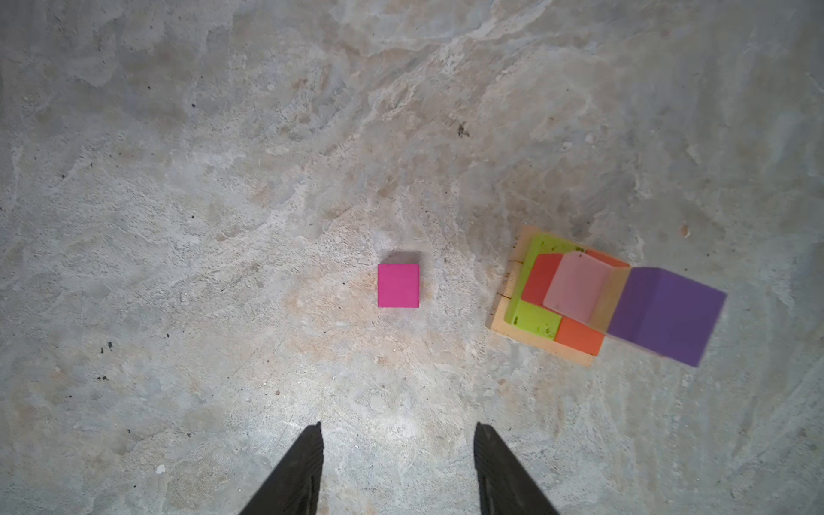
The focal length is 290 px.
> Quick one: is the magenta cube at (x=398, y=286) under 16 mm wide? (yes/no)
no
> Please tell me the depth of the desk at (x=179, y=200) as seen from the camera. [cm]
Roughly 22.8 cm from the viewpoint.
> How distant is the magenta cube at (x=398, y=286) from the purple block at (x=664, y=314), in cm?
It comes to 14.1 cm.
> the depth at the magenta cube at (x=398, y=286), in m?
0.208 m from the camera.
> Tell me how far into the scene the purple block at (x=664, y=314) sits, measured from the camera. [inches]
About 4.5 in from the camera.
